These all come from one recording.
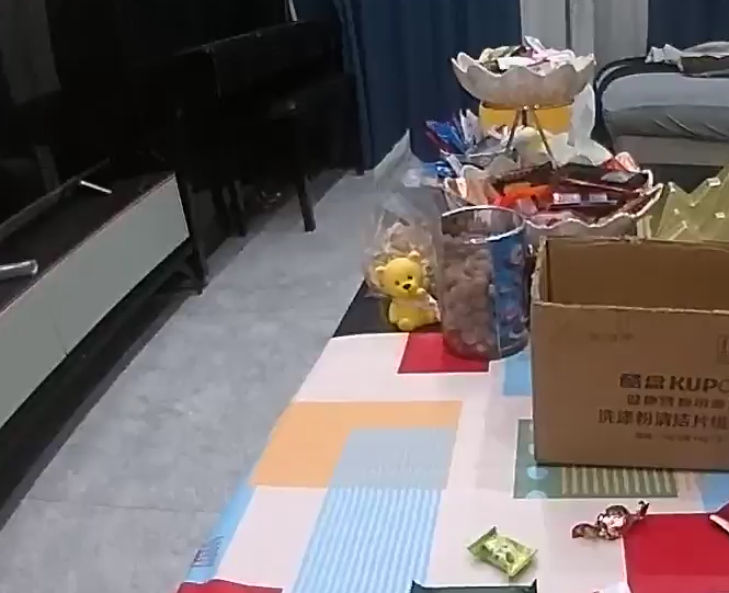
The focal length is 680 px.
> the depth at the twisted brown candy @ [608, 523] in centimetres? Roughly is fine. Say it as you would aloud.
Forty-five centimetres.
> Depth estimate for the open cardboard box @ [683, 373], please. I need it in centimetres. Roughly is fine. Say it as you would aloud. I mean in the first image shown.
Forty-six centimetres.
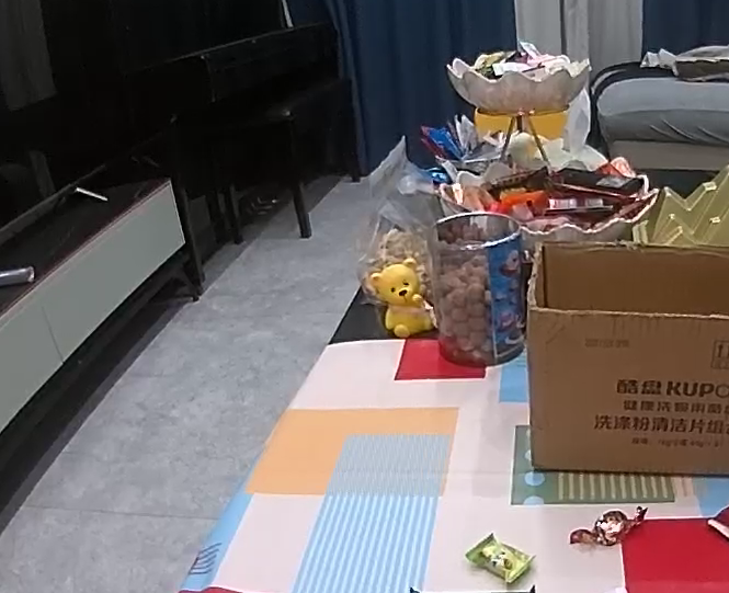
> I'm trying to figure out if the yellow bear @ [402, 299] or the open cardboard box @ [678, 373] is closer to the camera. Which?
The open cardboard box.
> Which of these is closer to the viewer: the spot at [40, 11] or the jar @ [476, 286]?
The jar @ [476, 286].
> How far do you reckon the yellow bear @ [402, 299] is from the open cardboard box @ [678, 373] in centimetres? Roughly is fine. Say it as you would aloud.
Thirty-seven centimetres.
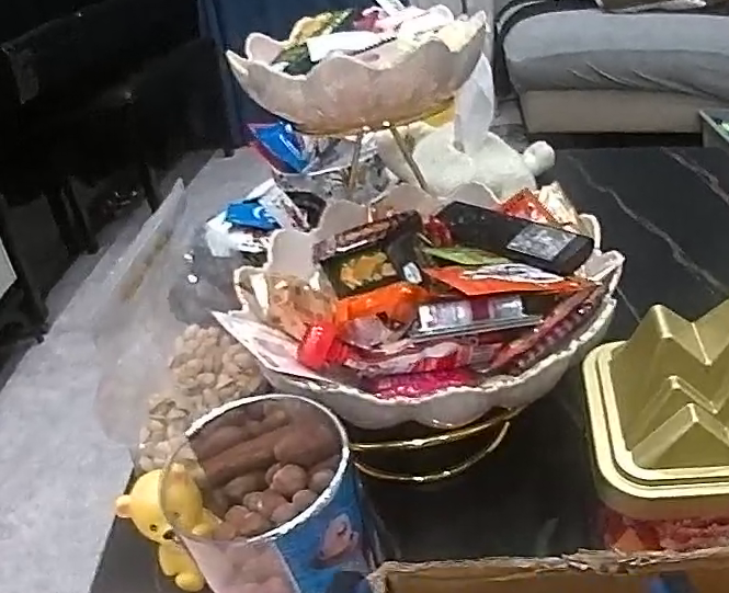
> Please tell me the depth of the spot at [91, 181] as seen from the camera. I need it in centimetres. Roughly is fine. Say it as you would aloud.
One hundred ninety-two centimetres.
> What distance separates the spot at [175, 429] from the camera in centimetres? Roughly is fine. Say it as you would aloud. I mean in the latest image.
Forty-six centimetres.
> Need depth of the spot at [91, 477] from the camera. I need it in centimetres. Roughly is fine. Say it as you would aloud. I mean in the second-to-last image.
One hundred thirty-five centimetres.
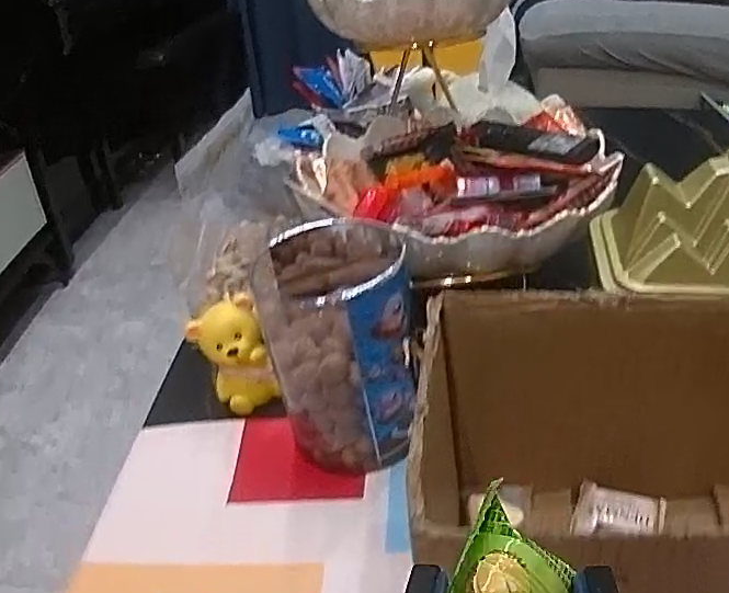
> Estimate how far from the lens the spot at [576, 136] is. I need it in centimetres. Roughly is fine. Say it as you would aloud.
Fifty-six centimetres.
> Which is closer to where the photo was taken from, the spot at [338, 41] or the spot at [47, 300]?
The spot at [47, 300].
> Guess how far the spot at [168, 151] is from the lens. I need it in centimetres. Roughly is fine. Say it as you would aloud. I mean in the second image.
One hundred ninety-six centimetres.
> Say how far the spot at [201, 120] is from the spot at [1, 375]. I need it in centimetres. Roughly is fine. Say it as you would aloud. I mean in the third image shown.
One hundred twenty-seven centimetres.
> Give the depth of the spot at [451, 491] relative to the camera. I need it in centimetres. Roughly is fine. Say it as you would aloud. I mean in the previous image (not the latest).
Forty-five centimetres.
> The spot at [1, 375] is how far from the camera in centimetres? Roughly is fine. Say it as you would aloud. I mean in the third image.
One hundred fifty-five centimetres.
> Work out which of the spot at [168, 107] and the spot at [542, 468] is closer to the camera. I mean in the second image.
The spot at [542, 468].
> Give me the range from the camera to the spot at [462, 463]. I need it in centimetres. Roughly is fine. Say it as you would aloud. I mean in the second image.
Fifty-seven centimetres.
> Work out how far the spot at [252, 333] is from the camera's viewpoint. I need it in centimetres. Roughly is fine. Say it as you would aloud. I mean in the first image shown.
One hundred seventy-nine centimetres.
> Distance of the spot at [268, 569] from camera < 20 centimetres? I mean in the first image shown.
No.
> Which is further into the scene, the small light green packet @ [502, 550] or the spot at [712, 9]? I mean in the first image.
The spot at [712, 9].
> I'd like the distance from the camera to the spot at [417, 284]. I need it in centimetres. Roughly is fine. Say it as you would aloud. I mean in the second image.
Seventy-seven centimetres.
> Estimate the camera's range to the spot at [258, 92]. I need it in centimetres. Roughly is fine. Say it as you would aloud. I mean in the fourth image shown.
Two hundred sixty-three centimetres.
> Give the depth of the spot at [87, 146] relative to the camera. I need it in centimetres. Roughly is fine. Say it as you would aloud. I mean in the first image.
One hundred ninety-nine centimetres.
